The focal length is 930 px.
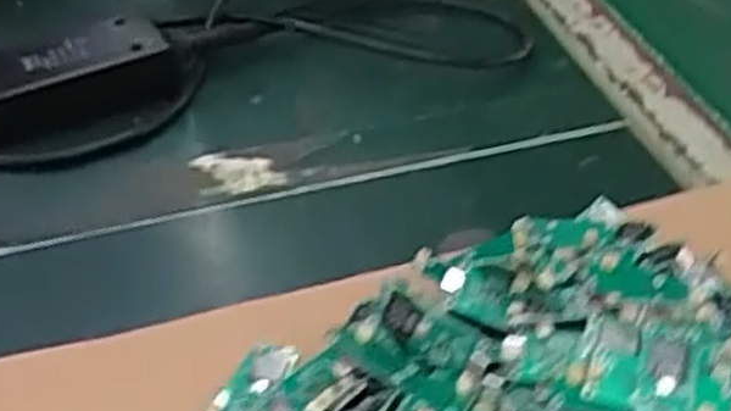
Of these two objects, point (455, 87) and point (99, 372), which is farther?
point (455, 87)

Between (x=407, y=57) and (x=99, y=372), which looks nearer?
(x=99, y=372)

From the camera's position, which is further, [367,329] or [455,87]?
[455,87]

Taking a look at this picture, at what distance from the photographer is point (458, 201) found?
1.626 ft

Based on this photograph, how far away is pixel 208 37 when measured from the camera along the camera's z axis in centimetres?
55.2

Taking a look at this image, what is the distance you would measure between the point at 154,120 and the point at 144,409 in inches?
6.04

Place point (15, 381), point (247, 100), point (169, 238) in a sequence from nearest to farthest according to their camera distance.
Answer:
point (15, 381) < point (169, 238) < point (247, 100)

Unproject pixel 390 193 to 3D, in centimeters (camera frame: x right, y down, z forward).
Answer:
(1.3, -0.6, 48.7)

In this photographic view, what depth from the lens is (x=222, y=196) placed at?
0.474 m

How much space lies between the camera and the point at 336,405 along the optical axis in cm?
32.4

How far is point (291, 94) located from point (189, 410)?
0.180 m

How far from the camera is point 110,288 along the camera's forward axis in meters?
0.481

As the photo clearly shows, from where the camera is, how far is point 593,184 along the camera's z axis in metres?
0.481

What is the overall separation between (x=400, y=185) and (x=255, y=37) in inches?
5.23

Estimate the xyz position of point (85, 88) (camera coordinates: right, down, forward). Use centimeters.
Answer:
(-14.9, -6.3, 51.7)

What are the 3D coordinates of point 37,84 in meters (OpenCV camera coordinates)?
(-0.169, -0.063, 0.501)

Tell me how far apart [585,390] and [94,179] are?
0.288m

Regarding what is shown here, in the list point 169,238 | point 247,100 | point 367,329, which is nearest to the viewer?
point 367,329

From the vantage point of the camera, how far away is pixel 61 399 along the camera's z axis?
1.422ft

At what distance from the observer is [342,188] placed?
47.9cm

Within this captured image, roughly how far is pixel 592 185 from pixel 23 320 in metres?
0.291

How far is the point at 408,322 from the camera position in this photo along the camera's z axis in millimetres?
349

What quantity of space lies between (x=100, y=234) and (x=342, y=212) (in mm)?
118
